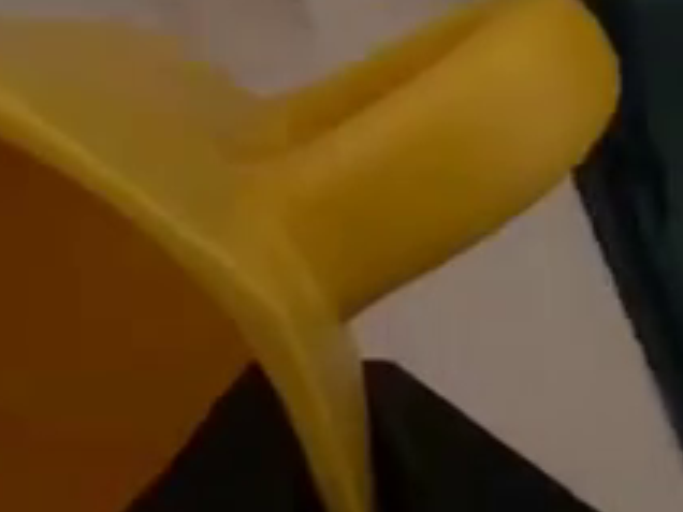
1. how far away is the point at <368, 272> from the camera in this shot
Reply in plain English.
Approximately 93 mm.
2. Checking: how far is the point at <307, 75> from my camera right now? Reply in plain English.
About 319 mm.
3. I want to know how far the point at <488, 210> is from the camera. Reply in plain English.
I'd say 94 mm.
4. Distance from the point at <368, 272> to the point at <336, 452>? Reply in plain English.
It's about 19 mm.
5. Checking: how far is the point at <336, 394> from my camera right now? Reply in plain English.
84 mm.
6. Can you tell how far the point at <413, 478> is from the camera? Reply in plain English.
Its depth is about 81 mm.
